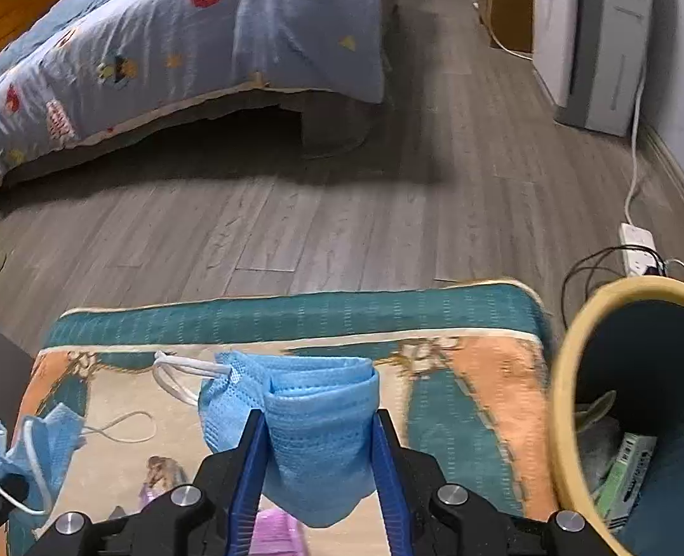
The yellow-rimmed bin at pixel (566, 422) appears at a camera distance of 21 centimeters.
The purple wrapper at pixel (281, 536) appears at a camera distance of 21 centimeters.
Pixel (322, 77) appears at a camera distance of 70 centimeters.
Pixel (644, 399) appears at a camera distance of 33 centimeters.
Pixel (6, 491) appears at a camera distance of 12 centimeters.
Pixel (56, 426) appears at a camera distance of 15 centimeters.
